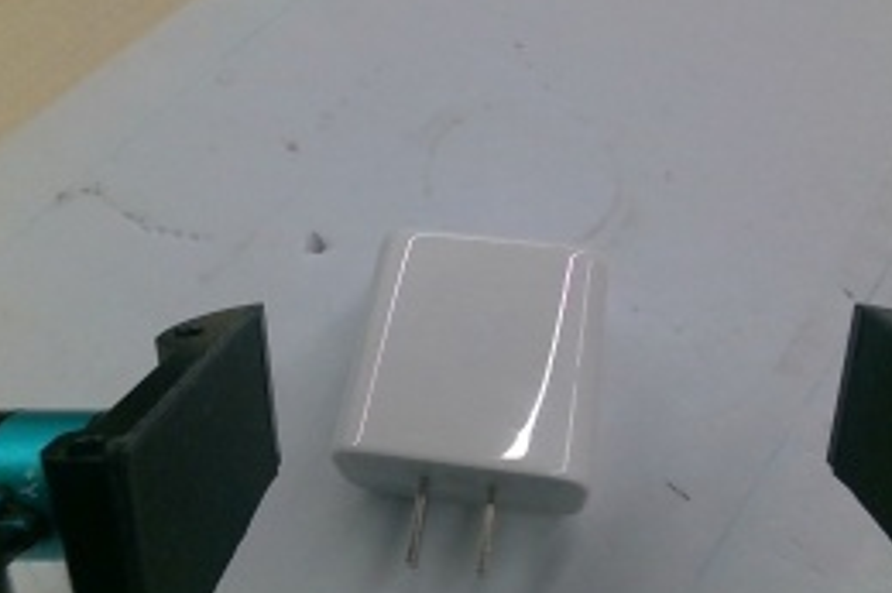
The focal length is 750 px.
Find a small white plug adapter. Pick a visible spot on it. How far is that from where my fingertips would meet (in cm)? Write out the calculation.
Where the fingertips would meet: pixel (550, 388), depth: about 11.4 cm
Small white plug adapter: pixel (475, 378), depth: about 13.6 cm
Forward = object depth - fingertip depth = 13.6 - 11.4 = 2.2 cm
Right of the fingertips: about -1.2 cm
Down from the fingertips: about 0.0 cm
Distance = sqrt(forward^2 + right^2 + down^2) = sqrt(2.2^2 + (-1.2)^2 + 0.0^2) = 2.5 cm
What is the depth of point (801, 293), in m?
0.173
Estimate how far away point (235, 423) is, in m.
0.094
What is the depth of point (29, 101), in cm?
21.4
